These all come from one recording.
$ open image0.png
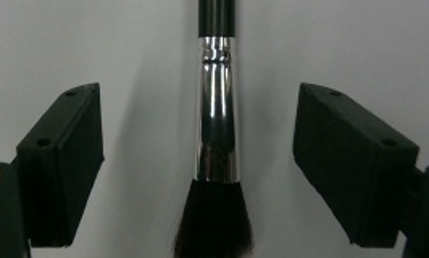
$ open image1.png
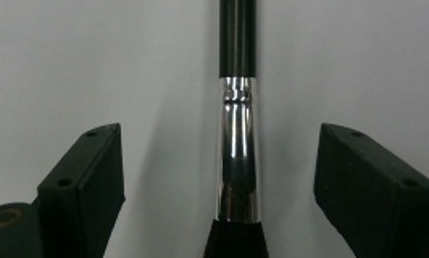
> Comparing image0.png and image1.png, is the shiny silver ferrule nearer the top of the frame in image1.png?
no
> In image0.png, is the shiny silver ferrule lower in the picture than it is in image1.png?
no
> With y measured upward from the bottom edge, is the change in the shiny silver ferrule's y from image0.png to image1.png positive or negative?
negative
